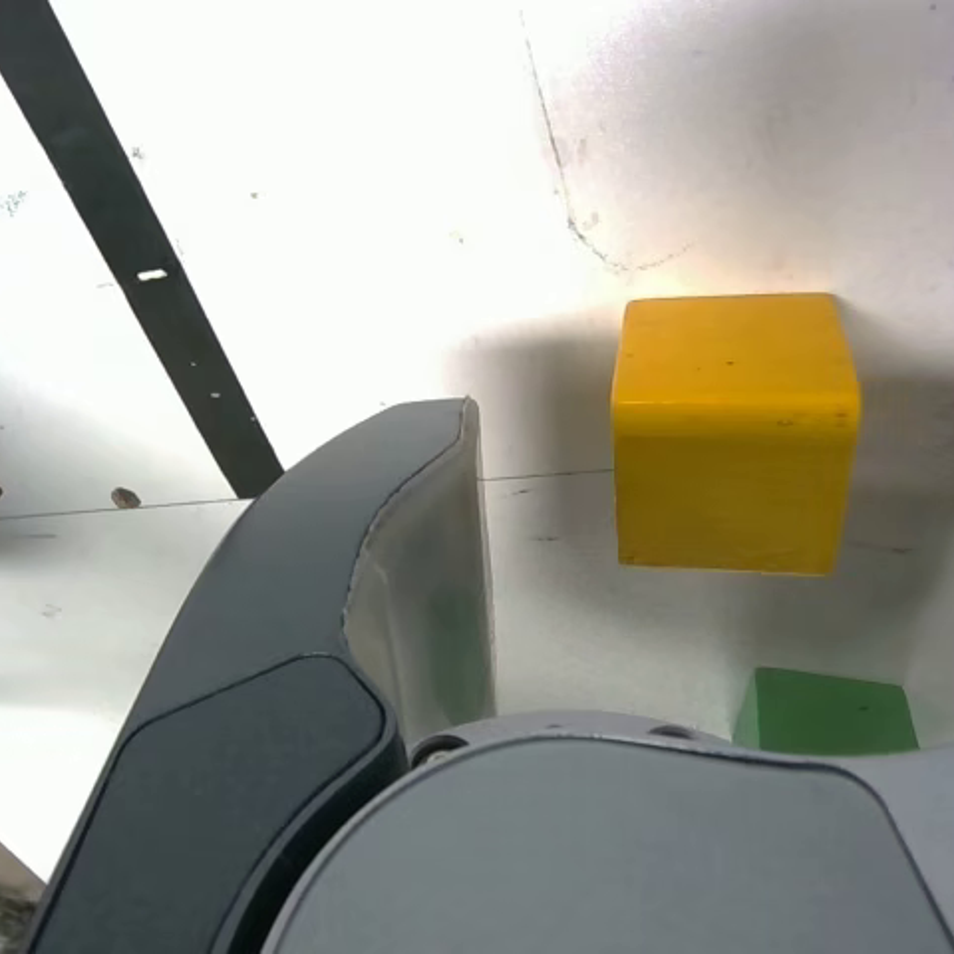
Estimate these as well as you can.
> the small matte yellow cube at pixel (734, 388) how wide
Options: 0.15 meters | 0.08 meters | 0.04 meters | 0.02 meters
0.04 meters
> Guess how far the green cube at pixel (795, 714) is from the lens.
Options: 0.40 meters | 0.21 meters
0.21 meters
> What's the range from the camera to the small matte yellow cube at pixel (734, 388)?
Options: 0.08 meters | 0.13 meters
0.13 meters
